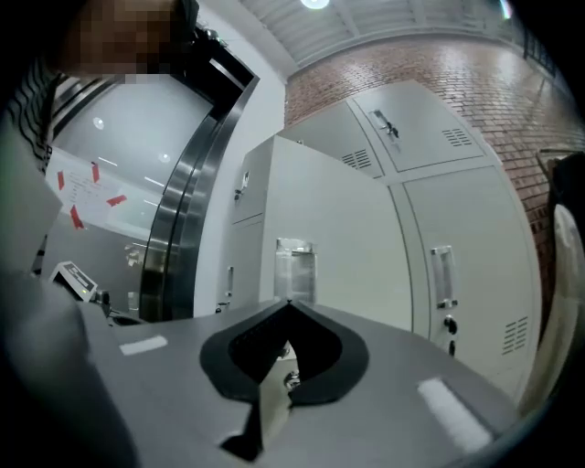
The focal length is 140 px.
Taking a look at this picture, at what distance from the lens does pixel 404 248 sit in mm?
214

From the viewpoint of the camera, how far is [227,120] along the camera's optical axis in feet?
2.056

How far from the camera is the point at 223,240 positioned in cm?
54.5

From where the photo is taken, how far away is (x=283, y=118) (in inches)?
51.43

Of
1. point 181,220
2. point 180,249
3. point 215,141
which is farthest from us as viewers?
point 215,141

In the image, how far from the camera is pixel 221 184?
0.580 m

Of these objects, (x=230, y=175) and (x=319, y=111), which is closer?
(x=319, y=111)

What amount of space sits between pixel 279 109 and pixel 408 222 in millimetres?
1779

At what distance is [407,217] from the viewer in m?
0.223

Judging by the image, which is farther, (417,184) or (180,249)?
(180,249)

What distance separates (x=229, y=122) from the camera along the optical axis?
0.643 metres

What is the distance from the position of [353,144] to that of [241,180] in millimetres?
495

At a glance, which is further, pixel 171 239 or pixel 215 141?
pixel 215 141

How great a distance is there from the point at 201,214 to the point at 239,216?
0.152 m

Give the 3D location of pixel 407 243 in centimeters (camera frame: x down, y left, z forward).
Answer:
(2.2, -20.9, 21.2)

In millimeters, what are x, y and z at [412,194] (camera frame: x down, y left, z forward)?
(-76, -242, 225)

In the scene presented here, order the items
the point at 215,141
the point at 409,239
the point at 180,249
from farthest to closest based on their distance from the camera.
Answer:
the point at 215,141
the point at 180,249
the point at 409,239

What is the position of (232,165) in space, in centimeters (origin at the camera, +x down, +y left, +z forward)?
(-34.3, 31.9, 64.6)

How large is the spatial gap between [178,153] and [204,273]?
2.214 feet

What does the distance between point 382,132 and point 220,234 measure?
0.672 metres

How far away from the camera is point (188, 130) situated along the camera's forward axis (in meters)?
0.616

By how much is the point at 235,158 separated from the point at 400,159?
73.8 centimetres

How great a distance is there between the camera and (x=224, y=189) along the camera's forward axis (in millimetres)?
590
